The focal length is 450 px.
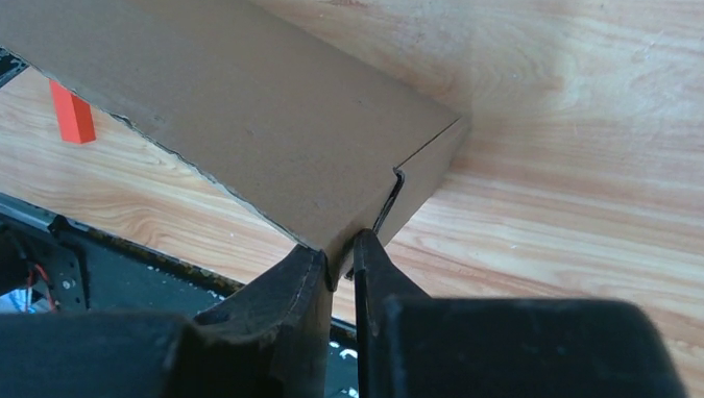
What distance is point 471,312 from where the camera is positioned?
1.32 inches

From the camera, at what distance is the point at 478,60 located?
211 millimetres

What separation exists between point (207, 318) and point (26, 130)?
435 mm

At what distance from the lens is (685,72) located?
0.577 ft

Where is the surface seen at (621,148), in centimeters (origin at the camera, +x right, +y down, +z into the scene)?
(12.1, -2.3, 19.6)

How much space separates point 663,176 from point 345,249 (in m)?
0.154

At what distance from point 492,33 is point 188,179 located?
0.763 feet

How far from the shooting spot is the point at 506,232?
0.765ft

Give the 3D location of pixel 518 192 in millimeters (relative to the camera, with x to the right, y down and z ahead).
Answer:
(84, -3, 223)

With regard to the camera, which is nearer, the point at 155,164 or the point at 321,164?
the point at 321,164

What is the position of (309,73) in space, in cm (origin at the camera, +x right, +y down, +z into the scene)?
(-1.8, -5.4, 18.9)

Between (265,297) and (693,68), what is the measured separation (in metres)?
0.192

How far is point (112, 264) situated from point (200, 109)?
322 mm

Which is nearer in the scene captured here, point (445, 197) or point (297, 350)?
point (297, 350)

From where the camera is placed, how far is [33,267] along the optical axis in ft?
1.492

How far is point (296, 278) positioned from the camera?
0.096 meters

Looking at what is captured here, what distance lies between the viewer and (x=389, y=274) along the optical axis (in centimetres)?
9.8

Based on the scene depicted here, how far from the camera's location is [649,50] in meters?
0.179

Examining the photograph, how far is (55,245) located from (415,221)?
1.187ft

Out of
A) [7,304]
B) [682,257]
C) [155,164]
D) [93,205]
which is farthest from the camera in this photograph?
[7,304]

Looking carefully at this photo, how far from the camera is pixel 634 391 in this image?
0.098ft

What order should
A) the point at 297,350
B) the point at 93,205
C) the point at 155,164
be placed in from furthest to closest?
the point at 93,205
the point at 155,164
the point at 297,350

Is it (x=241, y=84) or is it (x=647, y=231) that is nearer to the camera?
(x=241, y=84)
